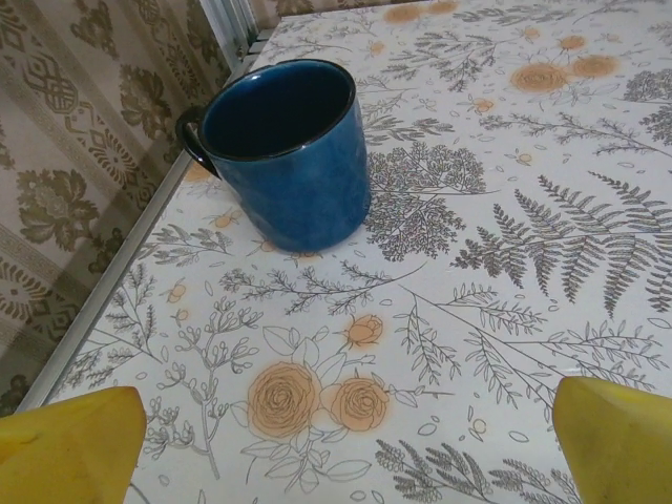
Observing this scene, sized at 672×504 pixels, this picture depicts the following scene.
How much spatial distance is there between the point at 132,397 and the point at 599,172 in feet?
0.92

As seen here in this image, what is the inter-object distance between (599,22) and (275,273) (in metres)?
0.35

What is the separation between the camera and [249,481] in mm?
193

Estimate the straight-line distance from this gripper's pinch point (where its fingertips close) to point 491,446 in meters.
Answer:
0.12

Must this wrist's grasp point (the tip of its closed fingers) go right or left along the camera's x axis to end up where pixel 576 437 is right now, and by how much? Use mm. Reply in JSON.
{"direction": "right", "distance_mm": 48}

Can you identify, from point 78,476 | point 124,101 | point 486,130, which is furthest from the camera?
point 124,101

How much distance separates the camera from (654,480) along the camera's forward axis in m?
0.07

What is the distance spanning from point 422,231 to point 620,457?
0.19 meters

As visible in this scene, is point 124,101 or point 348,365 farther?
point 124,101

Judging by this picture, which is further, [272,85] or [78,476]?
[272,85]

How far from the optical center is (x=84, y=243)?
348mm

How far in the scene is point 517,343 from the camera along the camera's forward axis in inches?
8.05

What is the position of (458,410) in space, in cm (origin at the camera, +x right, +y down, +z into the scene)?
(5.6, 7.4, 19.2)

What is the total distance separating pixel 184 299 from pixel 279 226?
3.33 inches

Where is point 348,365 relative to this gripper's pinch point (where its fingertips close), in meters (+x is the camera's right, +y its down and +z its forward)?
(0.003, 0.026, 0.123)

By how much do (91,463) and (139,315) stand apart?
20.7 cm

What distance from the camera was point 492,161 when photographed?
0.919 ft

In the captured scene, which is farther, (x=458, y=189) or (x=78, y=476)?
(x=458, y=189)

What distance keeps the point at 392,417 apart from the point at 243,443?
0.08 metres

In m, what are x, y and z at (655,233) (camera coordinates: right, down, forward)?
(0.175, -0.011, 0.223)

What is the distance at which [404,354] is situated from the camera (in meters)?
0.21

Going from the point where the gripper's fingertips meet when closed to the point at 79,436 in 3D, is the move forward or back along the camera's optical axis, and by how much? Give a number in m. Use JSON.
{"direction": "back", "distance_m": 0.020}

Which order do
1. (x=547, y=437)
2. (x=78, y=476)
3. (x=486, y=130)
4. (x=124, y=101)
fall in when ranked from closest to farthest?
(x=78, y=476) < (x=547, y=437) < (x=486, y=130) < (x=124, y=101)

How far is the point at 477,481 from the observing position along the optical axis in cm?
17.4

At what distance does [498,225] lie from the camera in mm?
249

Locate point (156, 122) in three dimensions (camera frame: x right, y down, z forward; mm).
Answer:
(-189, -135, 420)

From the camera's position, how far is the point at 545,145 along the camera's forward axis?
0.28 m
